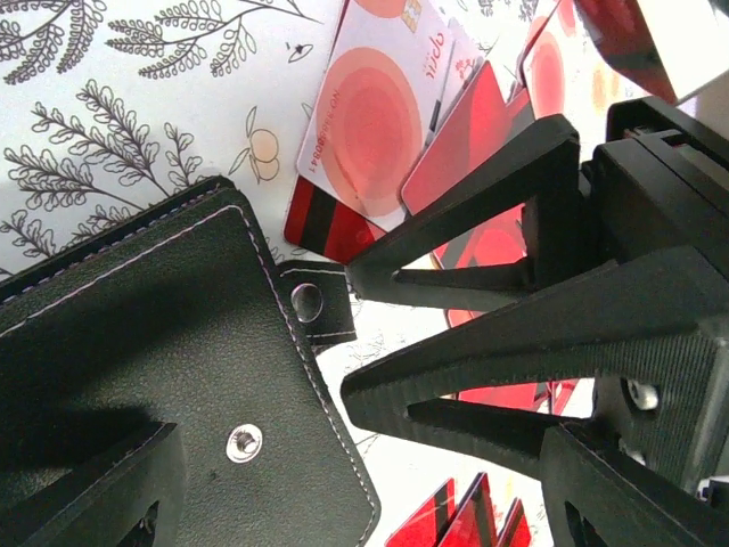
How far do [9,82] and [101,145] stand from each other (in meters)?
0.018

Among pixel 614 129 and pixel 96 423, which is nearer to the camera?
pixel 96 423

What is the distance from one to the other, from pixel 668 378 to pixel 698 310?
0.046 feet

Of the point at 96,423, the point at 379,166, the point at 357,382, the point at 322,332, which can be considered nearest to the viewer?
the point at 96,423

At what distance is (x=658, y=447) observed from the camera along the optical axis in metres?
0.099

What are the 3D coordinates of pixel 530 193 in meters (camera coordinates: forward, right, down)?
(0.139, 0.046, -0.023)

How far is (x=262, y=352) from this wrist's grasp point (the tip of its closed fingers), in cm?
3.4

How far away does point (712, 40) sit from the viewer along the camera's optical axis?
0.276 feet

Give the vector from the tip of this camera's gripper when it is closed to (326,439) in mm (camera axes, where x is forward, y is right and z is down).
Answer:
(38, -11, 11)

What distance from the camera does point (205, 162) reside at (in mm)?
118

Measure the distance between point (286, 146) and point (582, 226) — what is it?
0.292ft

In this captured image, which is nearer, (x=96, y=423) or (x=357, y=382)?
(x=96, y=423)

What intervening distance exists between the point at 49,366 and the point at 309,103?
95mm

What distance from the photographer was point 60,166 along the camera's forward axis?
0.094 meters

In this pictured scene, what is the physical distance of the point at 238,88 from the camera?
123 millimetres

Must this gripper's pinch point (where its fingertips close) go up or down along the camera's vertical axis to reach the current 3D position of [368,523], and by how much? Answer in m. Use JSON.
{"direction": "down", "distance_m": 0.044}

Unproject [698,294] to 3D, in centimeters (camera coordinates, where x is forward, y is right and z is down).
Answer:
(8.1, 5.5, 0.3)

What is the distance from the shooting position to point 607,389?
0.106 m

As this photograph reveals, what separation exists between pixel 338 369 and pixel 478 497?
139 millimetres

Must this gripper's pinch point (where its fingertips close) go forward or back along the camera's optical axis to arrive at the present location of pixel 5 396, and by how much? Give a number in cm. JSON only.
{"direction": "back", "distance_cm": 1.7}

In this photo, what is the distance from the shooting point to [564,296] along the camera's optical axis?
96 mm

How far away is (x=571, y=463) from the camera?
80 millimetres

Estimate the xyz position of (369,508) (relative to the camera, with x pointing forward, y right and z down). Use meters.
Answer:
(0.154, 0.001, 0.073)

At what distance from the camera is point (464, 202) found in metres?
0.141

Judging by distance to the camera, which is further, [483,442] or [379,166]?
[379,166]

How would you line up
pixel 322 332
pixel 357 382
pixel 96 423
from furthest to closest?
pixel 322 332 → pixel 357 382 → pixel 96 423

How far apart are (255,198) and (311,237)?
0.91 inches
